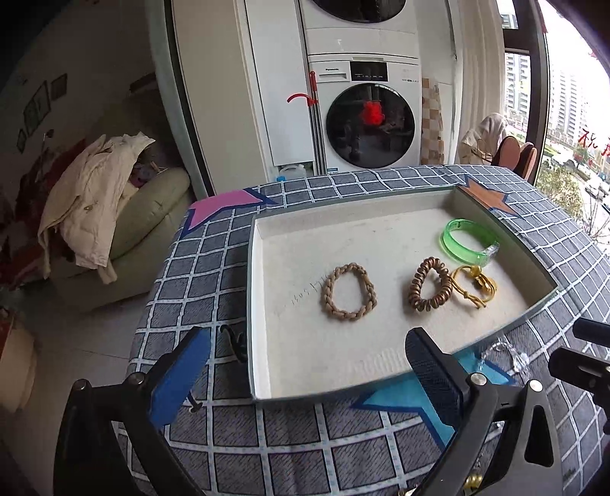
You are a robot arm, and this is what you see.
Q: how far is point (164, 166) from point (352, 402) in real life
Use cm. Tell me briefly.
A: distance from point (352, 402) to point (164, 166) is roughly 119.5cm
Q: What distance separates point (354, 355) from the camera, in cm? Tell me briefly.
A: Measured from the camera, point (354, 355) is 16.6cm away.
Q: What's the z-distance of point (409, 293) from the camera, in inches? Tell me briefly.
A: Point (409, 293) lies at roughly 7.5in from the camera.
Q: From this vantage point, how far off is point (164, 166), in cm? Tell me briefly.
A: The distance between the lens and point (164, 166) is 91.5cm.
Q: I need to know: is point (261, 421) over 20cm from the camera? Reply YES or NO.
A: NO
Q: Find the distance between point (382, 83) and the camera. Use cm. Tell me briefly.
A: Point (382, 83) is at a depth of 89.6cm.
